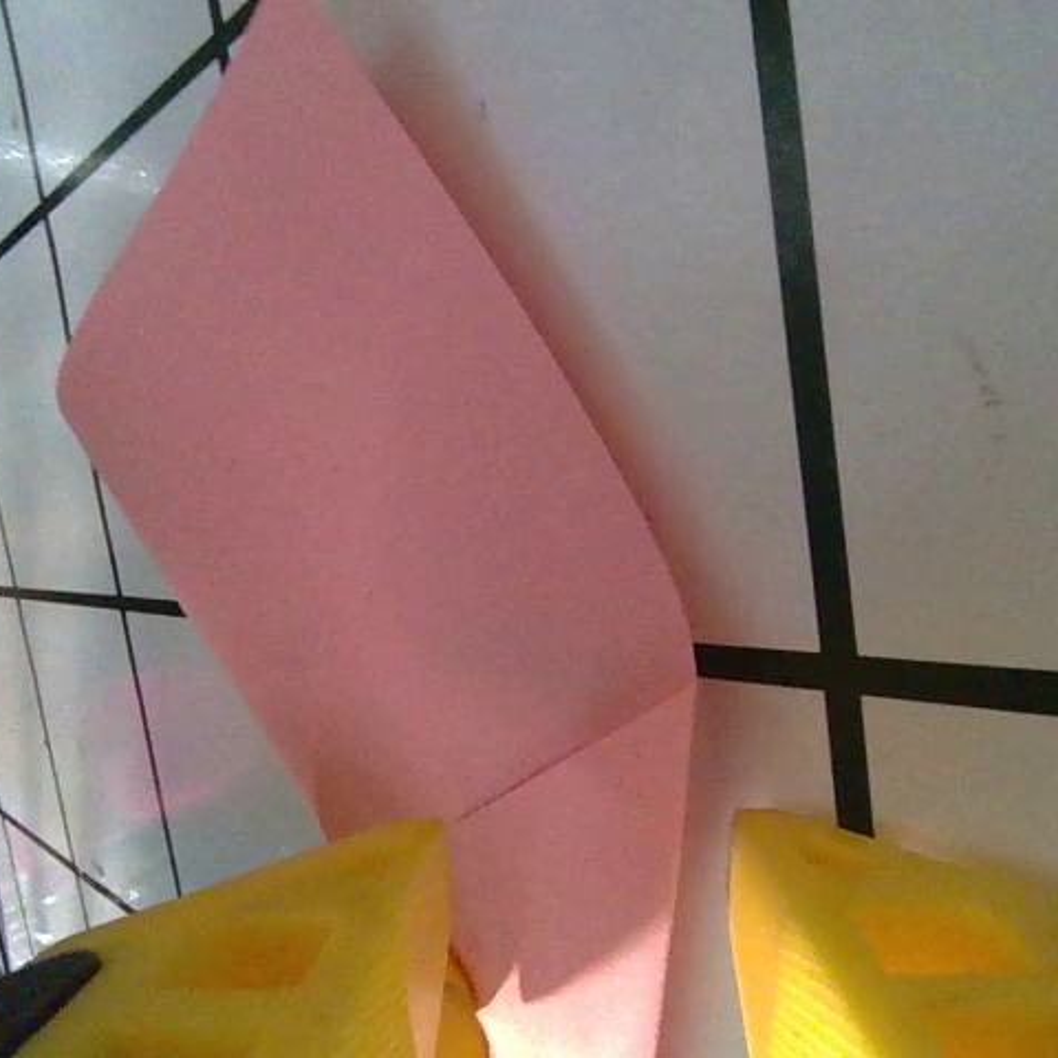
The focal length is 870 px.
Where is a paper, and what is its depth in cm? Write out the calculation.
Pixel: (318, 402)
Edges: (171, 172), (667, 952)
Size in pixels = sqrt((667 - 171)^2 + (952 - 172)^2) = 924 px
Actual size ≈ 14.2 cm
Distance from the camera = focal length * actual size / size in pixels = 870 * 14.2 / 924 = 13.4 cm
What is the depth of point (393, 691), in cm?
13.7
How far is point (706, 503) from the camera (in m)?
0.094
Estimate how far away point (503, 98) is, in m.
0.103
